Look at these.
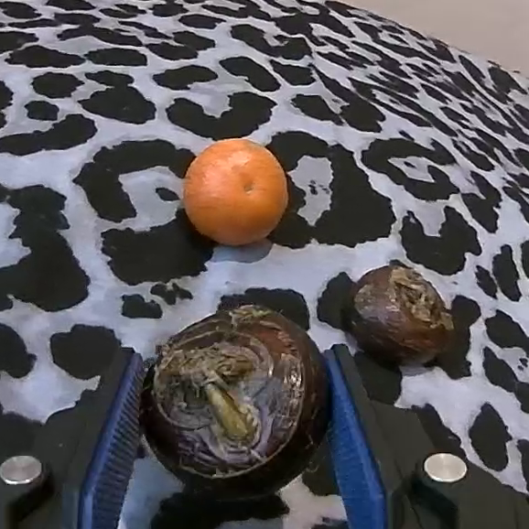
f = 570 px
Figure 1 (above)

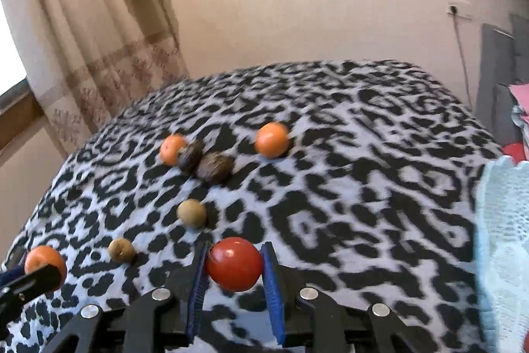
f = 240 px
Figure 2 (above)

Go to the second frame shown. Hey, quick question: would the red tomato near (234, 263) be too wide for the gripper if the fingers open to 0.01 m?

Yes

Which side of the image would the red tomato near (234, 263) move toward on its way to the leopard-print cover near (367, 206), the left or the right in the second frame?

Right

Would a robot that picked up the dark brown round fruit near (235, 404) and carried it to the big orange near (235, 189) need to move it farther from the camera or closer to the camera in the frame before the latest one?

Farther

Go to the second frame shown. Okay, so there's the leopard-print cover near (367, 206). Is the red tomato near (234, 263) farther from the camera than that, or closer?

Closer

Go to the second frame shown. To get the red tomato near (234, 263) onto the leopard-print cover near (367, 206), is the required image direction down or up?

Up

